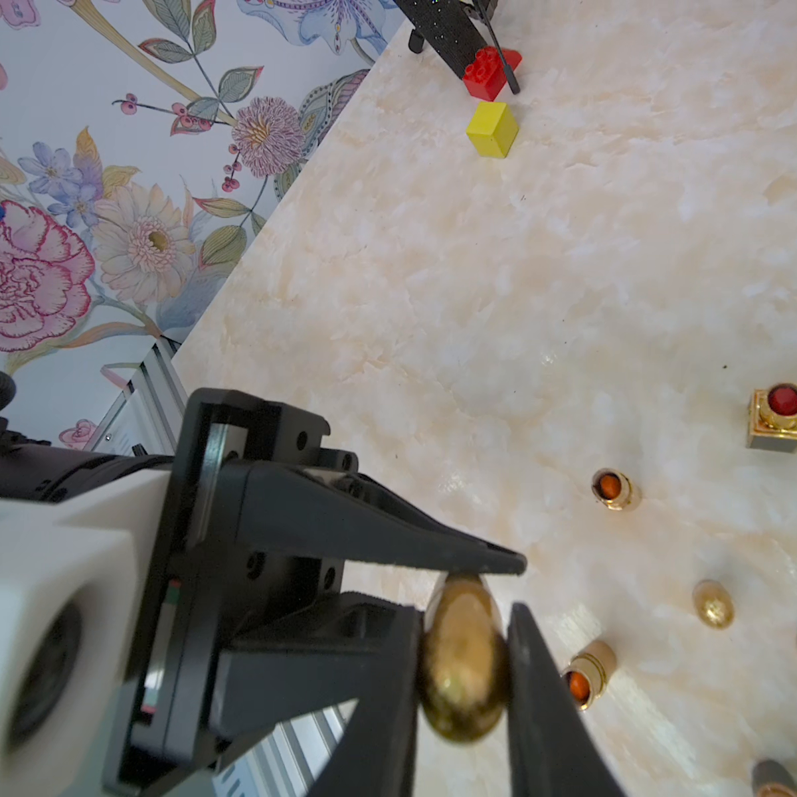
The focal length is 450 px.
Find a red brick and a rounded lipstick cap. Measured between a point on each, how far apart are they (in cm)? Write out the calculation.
Red brick: pixel (488, 68), depth ≈ 40.9 cm
Rounded lipstick cap: pixel (465, 665), depth ≈ 7.5 cm
Gap in the image plane ≈ 31.4 cm
Depth gap = 40.9 - 7.5 = 33.4 cm
Distance = √(gap in the image plane² + depth gap²) = √(31.4² + 33.4²) = 45.8 cm
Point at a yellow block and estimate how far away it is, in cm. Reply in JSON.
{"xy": [491, 127], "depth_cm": 37.4}
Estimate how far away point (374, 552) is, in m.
0.118
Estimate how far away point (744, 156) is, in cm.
29.6
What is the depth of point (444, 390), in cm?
35.8
